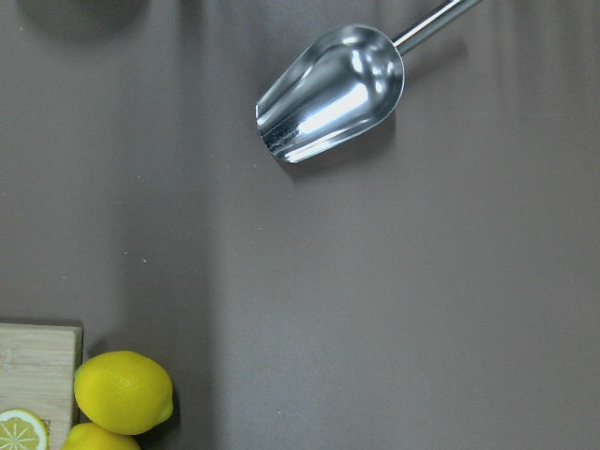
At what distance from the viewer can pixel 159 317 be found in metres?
0.425

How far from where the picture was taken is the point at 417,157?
43.7cm

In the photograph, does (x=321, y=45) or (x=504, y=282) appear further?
(x=504, y=282)

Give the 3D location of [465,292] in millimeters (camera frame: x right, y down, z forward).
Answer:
(164, 69, 434)

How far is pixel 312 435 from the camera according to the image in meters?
0.425

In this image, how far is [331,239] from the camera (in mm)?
432

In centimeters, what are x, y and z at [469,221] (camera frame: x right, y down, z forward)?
(16.9, -0.2, 43.6)

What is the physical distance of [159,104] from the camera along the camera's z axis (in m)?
0.433

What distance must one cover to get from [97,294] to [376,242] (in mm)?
279

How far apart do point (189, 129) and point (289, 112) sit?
102mm

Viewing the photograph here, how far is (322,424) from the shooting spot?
426 millimetres

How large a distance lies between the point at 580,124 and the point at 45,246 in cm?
55.1

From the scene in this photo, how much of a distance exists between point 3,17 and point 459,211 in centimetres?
49.8

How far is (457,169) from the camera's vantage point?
437mm

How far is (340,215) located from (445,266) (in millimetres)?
117

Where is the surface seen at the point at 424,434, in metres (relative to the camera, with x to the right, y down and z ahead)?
(0.122, 0.209, 0.428)

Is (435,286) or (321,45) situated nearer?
(321,45)

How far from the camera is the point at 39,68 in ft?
1.413

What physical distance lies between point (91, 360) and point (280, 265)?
0.190 m

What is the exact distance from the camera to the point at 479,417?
43.0cm

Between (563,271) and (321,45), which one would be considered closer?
(321,45)
